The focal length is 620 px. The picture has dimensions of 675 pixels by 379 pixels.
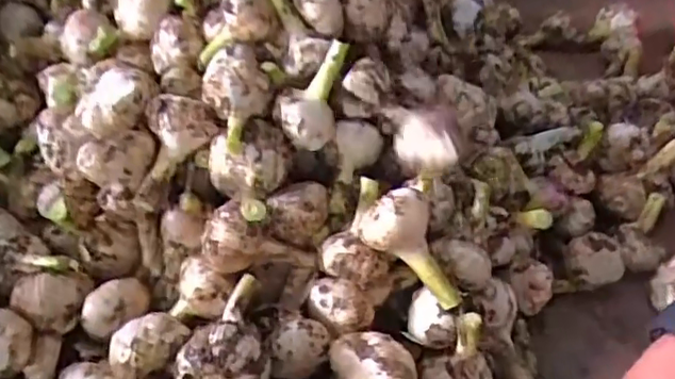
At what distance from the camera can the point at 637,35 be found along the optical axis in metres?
1.030

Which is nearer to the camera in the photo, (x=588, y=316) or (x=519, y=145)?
(x=588, y=316)

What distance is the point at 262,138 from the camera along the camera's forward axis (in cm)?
44.7

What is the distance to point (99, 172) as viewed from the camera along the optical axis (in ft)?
1.451

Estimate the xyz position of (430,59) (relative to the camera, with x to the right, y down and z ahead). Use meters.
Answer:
(0.100, -0.140, 0.666)

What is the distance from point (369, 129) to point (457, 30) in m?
0.278

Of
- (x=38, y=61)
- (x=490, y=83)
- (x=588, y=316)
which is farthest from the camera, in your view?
(x=490, y=83)

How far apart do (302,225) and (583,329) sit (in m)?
0.268

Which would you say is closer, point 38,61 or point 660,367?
point 660,367

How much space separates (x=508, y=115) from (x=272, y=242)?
1.034ft

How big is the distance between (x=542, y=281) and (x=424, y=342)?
0.128m

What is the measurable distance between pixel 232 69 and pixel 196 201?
4.03 inches

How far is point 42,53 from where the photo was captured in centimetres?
60.0

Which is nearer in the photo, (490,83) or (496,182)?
(496,182)

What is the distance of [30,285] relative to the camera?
0.450 meters

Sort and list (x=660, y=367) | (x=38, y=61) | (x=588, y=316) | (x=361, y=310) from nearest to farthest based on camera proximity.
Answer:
(x=660, y=367) < (x=361, y=310) < (x=588, y=316) < (x=38, y=61)

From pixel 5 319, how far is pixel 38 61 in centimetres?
28.4

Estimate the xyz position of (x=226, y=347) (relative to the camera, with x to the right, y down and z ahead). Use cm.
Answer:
(-7.0, 9.9, 38.7)

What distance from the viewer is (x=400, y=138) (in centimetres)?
47.0

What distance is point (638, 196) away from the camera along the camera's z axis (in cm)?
61.7

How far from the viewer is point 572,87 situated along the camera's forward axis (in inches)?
30.03

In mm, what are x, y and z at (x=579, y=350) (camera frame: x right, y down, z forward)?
(202, 135, 517)

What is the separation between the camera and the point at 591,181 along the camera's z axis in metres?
0.623
